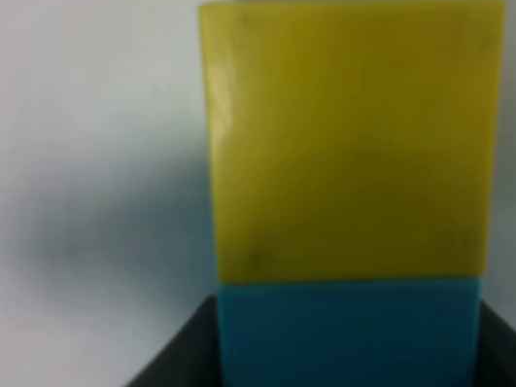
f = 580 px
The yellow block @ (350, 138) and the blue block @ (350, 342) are 3.4 cm apart.
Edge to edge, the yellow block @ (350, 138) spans 4.2 cm.
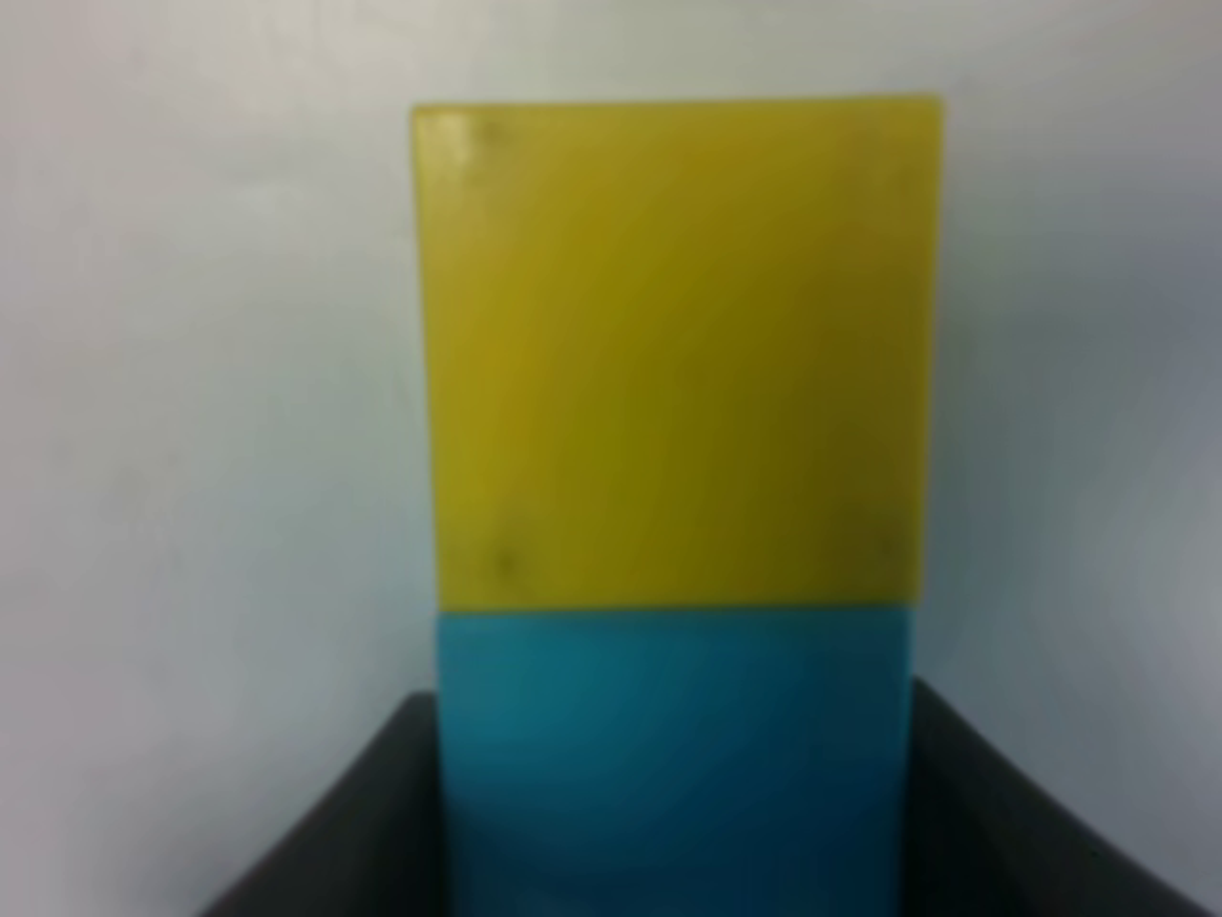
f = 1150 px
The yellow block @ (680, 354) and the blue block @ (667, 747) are 3.6 cm apart.
